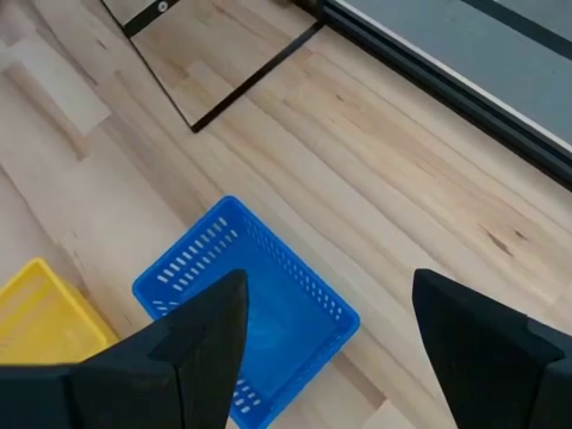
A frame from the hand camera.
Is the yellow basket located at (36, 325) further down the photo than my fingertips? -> Yes.
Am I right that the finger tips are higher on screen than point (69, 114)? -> No.
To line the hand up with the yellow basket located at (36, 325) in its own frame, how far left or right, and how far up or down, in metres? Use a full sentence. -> Move the gripper 0.261 m to the left and 0.170 m down.
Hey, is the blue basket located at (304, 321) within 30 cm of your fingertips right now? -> Yes
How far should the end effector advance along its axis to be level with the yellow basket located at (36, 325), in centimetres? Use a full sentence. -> Along where the gripper points, the separation between its tips and the yellow basket located at (36, 325) is 20.9 cm.
